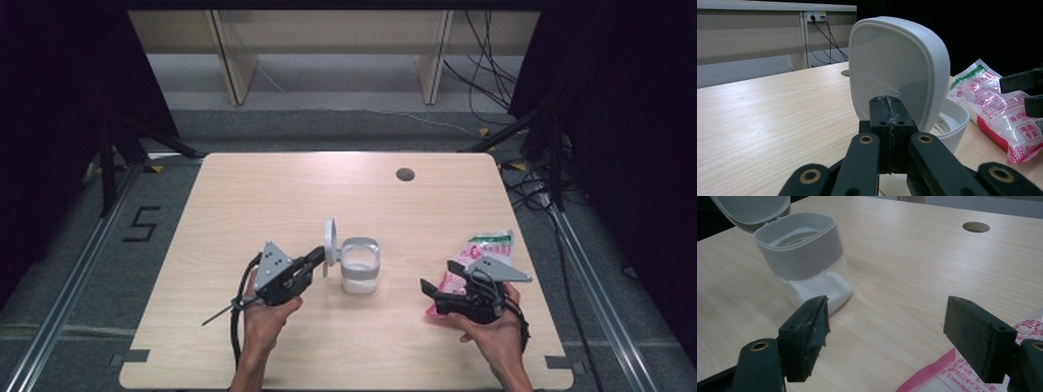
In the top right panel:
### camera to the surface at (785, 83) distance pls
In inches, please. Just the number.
15.8

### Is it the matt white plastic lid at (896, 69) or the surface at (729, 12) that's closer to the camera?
matt white plastic lid at (896, 69)

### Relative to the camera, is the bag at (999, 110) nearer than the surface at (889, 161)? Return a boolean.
False

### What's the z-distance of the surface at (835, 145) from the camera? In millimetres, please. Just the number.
254

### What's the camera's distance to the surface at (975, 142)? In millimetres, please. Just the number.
284

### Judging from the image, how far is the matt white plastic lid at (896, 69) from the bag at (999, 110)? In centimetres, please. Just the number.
25.8

